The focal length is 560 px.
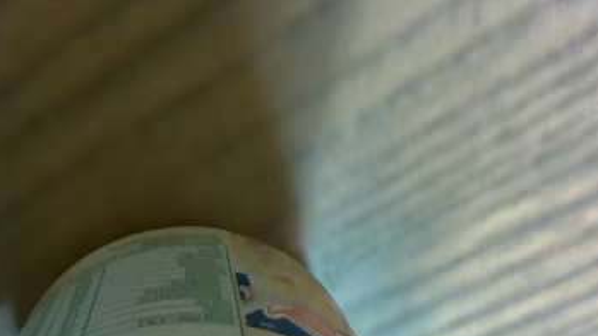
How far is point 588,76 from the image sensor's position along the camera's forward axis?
12.0 centimetres

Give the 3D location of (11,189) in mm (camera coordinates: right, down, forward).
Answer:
(-51, 4, 93)

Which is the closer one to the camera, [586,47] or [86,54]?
[86,54]

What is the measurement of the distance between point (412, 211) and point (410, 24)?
3.7 centimetres

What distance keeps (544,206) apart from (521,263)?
0.046ft

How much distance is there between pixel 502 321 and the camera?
0.139m

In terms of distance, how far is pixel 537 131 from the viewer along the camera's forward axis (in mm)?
121

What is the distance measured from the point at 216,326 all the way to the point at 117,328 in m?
0.013

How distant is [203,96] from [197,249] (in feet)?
0.088

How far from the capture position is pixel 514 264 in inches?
5.25

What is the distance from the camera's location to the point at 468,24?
0.355 feet

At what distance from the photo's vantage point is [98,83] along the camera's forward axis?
0.091m

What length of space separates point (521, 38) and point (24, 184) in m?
0.095

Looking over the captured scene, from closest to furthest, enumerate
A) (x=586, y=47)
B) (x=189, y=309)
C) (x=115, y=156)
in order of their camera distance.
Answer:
1. (x=189, y=309)
2. (x=115, y=156)
3. (x=586, y=47)

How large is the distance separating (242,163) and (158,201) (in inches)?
0.68

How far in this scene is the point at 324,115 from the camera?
0.106 m

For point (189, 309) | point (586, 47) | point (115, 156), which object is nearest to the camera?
point (189, 309)

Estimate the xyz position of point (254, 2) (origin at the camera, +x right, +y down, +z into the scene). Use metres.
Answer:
(-0.008, -0.027, 0.095)

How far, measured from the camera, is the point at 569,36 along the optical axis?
0.379 ft

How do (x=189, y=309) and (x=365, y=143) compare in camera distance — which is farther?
(x=365, y=143)

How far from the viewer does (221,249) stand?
9.7 cm

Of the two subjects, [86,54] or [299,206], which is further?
[299,206]

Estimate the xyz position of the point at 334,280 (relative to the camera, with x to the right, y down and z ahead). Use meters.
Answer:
(0.007, 0.024, 0.121)
